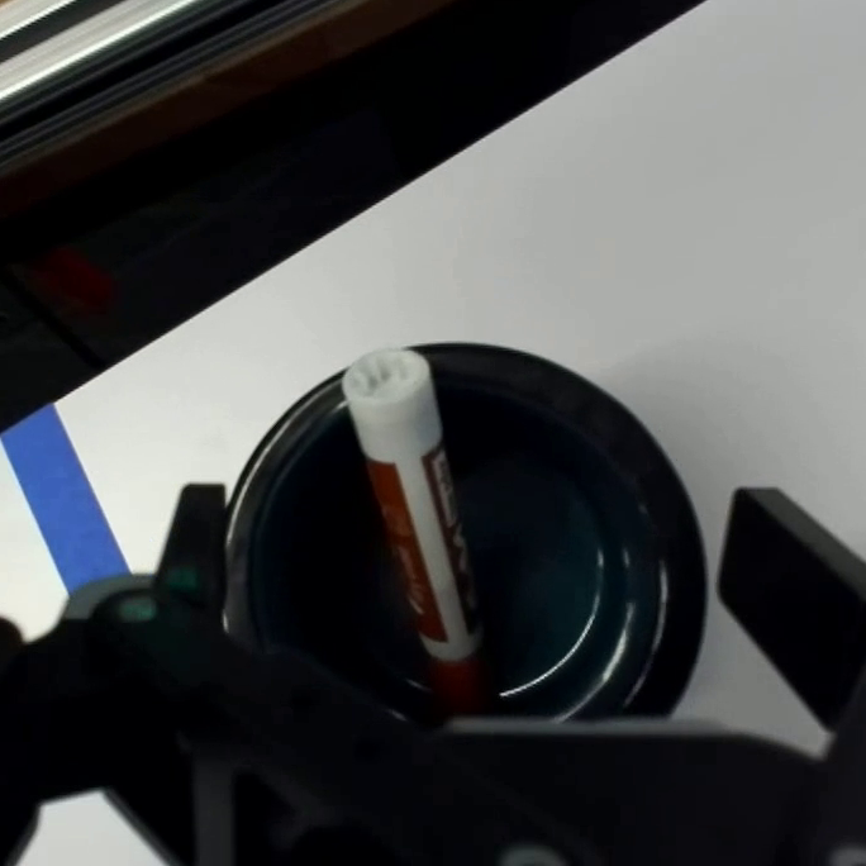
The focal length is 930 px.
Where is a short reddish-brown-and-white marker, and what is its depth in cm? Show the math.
Position in the image: (418, 526)
Edges: (387, 540), (458, 524)
Size in the image = sqrt((458 - 387)^2 + (540 - 524)^2) = 73 px
Physical size: about 1.6 cm
Depth = focal length * physical size / size in the image = 930 * 1.6 / 73 = 20.4 cm
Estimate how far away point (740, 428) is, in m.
0.274
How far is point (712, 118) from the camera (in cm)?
28.7
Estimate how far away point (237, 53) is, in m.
0.347
